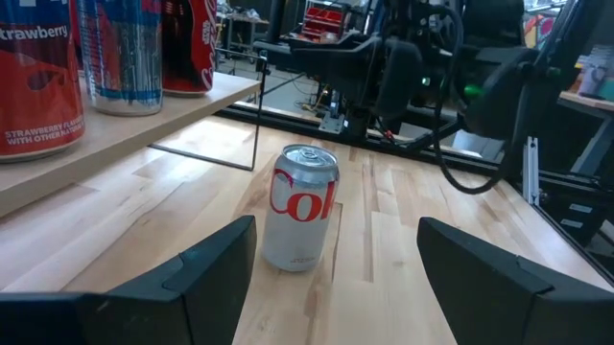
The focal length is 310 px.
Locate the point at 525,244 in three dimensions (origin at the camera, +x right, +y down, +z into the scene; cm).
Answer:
(32.5, 10.5, 46.4)

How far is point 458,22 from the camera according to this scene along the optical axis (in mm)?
289

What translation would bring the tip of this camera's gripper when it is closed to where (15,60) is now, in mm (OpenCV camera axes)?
(-137, -69, 24)

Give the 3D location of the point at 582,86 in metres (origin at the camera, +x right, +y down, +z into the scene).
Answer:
(1.921, -0.626, 2.161)

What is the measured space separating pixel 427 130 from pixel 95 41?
95.4 cm

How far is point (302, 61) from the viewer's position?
11.15 inches

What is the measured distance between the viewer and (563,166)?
88.29 inches

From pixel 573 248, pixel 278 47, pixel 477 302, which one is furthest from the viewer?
pixel 278 47

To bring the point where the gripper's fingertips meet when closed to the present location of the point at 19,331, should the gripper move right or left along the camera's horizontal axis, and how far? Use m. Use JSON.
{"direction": "left", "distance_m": 0.044}

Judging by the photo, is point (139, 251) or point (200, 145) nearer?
point (139, 251)

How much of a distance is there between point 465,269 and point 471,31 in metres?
0.307

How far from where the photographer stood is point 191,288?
6.1 cm

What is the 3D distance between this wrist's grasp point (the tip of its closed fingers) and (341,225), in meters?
0.323

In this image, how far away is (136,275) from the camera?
0.949 feet

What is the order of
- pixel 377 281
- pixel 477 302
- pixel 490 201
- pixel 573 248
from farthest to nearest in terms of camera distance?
1. pixel 490 201
2. pixel 573 248
3. pixel 377 281
4. pixel 477 302

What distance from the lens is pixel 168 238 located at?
0.342m

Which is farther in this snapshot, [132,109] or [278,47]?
[278,47]

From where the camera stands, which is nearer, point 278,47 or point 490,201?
point 490,201

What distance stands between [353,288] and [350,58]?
0.745ft

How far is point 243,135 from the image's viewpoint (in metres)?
0.670

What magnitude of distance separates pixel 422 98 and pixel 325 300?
228 millimetres

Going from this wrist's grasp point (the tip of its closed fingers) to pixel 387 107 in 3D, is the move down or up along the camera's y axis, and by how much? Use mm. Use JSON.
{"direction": "up", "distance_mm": 75}

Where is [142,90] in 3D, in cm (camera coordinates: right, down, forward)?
(-12.8, -6.5, 23.5)

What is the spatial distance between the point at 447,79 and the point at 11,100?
31.8cm

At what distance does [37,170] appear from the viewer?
0.150 meters

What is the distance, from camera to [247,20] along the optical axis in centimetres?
434.1

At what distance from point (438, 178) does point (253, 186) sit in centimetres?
39.4
